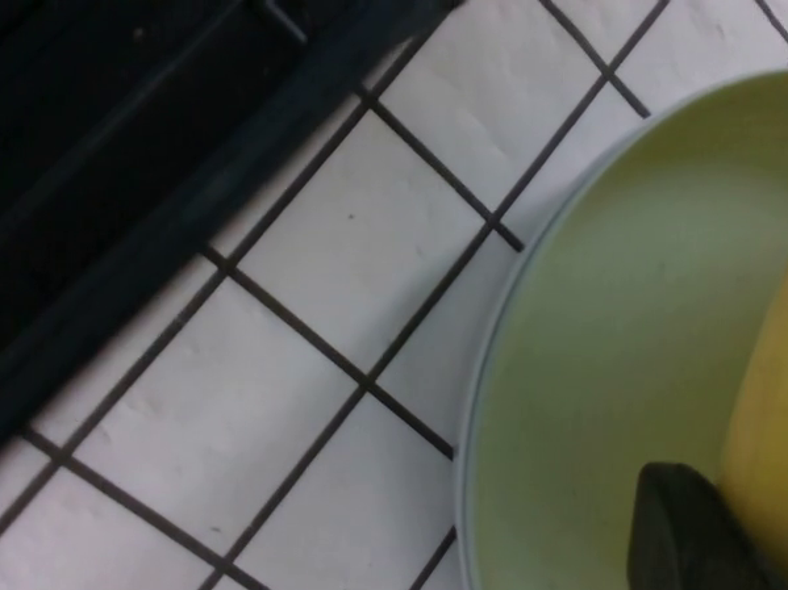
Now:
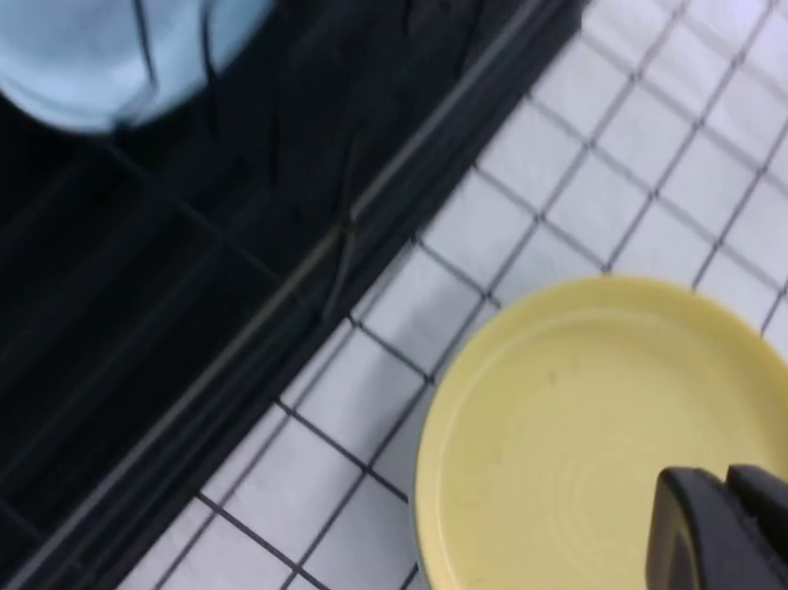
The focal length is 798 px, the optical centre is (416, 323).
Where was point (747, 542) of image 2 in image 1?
on the gripper
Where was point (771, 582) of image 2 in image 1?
on the gripper
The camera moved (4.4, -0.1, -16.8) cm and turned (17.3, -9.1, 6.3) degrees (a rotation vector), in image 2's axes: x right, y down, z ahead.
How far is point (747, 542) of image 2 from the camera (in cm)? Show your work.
Match in image 1: it moves with the camera, so can't triangulate
Estimated depth ≈ 9.1 cm
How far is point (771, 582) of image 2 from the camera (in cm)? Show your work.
Match in image 1: it moves with the camera, so can't triangulate
Estimated depth ≈ 8.3 cm
